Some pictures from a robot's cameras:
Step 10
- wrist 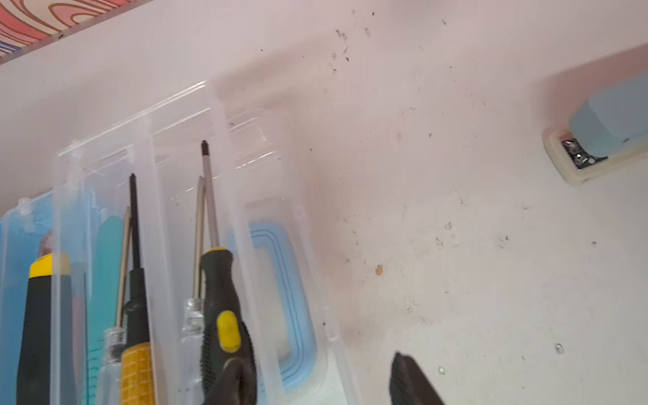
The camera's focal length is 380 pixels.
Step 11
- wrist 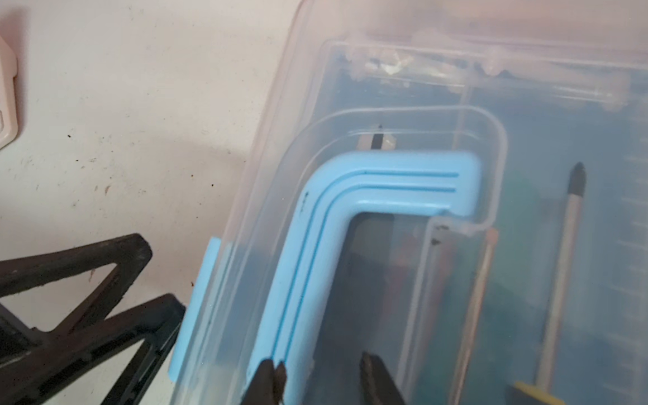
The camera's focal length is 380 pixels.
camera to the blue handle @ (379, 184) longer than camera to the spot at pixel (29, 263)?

no

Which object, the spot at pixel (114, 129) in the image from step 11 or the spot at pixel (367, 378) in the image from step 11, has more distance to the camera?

I think the spot at pixel (114, 129) in the image from step 11.

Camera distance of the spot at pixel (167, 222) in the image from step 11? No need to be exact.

Roughly 11 inches.

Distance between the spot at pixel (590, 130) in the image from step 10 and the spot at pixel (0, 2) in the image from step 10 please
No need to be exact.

Close to 27 inches.

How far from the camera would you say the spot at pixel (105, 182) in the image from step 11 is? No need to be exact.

Maybe 12 inches.

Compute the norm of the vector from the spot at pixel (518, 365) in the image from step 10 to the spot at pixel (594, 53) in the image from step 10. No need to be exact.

~9 inches

